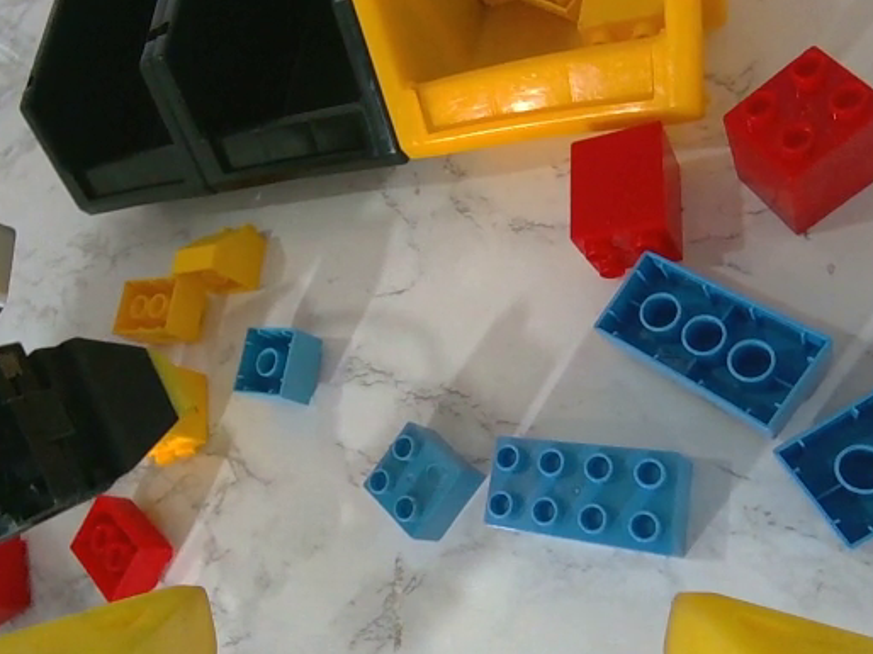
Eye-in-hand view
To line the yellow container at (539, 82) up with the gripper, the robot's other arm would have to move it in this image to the left.
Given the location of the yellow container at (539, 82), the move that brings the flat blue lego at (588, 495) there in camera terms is 1.2 cm to the left, 14.4 cm up and 2.6 cm forward.
